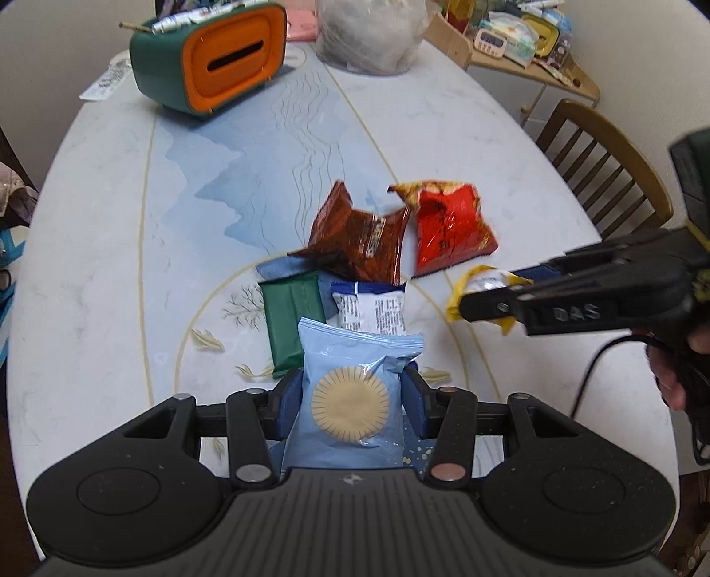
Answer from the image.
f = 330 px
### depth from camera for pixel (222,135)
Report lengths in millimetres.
Roughly 373 mm from the viewpoint.

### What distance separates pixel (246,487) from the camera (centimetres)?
Close to 5.6 cm.

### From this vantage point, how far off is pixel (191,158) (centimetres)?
Close to 34.9 cm.

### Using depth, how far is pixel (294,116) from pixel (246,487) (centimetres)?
I'd say 45.9 cm.

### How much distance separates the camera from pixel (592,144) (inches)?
Close to 27.7 in.

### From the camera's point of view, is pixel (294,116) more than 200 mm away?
yes

